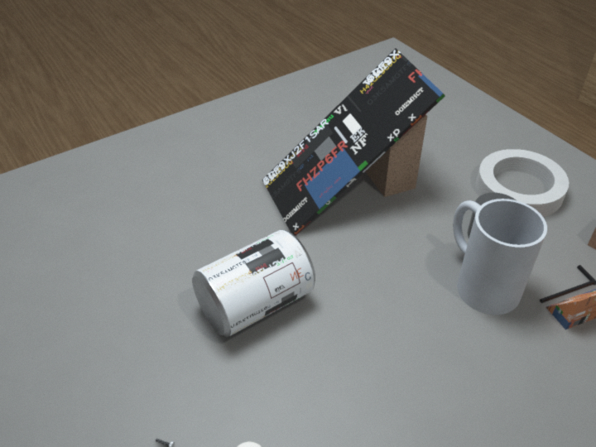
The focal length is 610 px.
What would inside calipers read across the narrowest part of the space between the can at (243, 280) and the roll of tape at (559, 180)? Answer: approx. 270mm
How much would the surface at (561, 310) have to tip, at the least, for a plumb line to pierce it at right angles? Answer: approx. 90°
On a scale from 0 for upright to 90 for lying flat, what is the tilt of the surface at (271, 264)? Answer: approx. 64°
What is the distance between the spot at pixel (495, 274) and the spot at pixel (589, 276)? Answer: approx. 148mm
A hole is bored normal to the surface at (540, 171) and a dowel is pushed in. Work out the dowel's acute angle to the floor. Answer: approx. 0°
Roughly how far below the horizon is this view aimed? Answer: approx. 44°
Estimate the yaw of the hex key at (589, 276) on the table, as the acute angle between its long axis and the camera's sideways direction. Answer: approx. 22°
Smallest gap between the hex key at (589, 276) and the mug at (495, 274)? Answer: approx. 19mm
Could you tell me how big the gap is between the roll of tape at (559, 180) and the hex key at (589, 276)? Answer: approx. 85mm
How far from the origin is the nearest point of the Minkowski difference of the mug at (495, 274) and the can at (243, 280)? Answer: approx. 158mm
